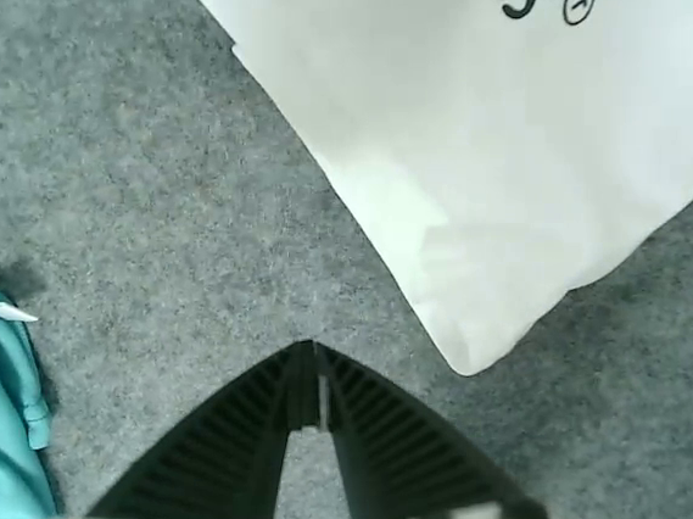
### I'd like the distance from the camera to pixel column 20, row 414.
Measured from the camera, pixel column 20, row 414 is 19.9 centimeters away.

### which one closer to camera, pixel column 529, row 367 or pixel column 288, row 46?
Of pixel column 529, row 367 and pixel column 288, row 46, the lower depth value goes to pixel column 288, row 46.

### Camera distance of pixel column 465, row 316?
The image puts pixel column 465, row 316 at a depth of 16.1 centimeters.

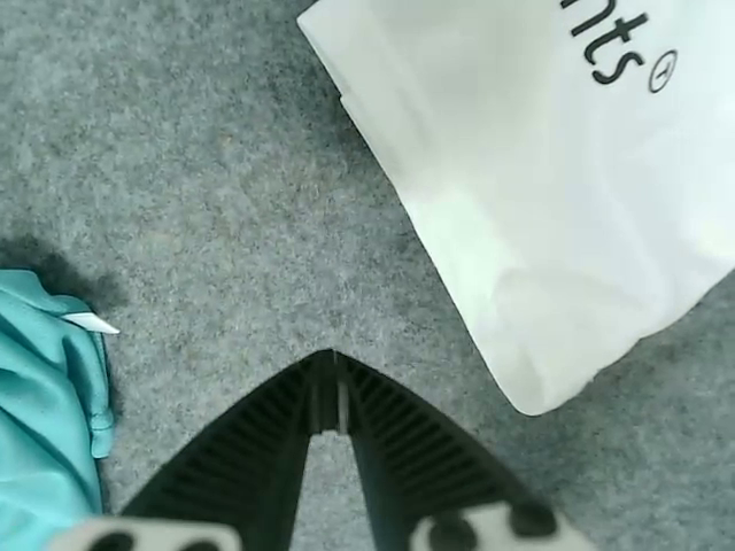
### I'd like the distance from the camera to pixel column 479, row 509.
Measured from the camera, pixel column 479, row 509 is 8.0 centimeters away.

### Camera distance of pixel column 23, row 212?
The image puts pixel column 23, row 212 at a depth of 17.5 centimeters.

